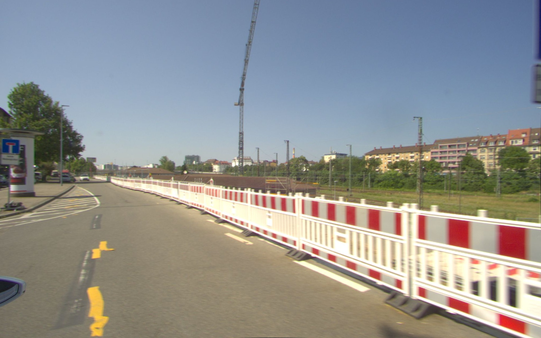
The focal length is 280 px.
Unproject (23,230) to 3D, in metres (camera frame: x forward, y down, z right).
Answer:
(7.83, 1.53, -7.01)

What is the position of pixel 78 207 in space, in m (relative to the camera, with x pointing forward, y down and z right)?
(13.31, 1.52, -9.26)

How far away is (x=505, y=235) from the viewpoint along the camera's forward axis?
76.6 ft

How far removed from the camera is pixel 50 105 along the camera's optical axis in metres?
49.8

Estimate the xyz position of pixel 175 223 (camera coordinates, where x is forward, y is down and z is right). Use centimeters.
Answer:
(843, 146, -292)

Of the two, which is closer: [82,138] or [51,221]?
[51,221]

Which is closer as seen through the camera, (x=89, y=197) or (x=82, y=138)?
(x=89, y=197)

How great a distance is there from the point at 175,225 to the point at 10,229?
15.5ft

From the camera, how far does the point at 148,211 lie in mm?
11582

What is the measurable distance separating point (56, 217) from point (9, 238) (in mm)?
3698

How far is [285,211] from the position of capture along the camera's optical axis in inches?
209

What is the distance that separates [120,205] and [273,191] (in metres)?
38.7

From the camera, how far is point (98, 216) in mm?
10202

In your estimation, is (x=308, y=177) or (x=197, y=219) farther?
(x=308, y=177)

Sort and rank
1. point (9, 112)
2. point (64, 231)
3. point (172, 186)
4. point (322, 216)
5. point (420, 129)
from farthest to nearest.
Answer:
1. point (9, 112)
2. point (420, 129)
3. point (172, 186)
4. point (64, 231)
5. point (322, 216)

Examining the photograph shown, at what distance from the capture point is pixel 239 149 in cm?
7655

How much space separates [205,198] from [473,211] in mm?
60785

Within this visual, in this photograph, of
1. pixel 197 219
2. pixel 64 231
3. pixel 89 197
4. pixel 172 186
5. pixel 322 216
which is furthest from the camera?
pixel 89 197

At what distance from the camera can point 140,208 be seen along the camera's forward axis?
1241 cm

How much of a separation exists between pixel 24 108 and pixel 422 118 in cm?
6734

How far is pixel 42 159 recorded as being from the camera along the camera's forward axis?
5701 centimetres

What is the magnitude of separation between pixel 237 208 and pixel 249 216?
17.9ft

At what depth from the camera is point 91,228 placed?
25.9ft
